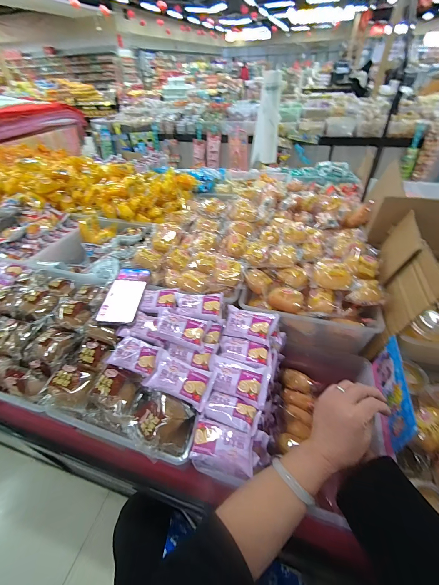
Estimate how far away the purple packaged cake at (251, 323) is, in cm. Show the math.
Edge pixels: (226, 321), (277, 331)
Actual size across the line of sight ≈ 10.5 cm
Size in the image = √((277 − 226)² + (331 − 321)²) = 52 px
Focal length ≈ 250 px
Depth = focal length × actual size ÷ size in the image = 250 × 10.5 ÷ 52 = 50.5 cm
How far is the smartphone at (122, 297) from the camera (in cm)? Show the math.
Edge pixels: (133, 269), (112, 325)
Actual size across the line of sight ≈ 13.3 cm
Size in the image = √((133 − 112)² + (325 − 269)²) = 60 px
Depth = focal length × actual size ÷ size in the image = 250 × 13.3 ÷ 60 = 55.4 cm
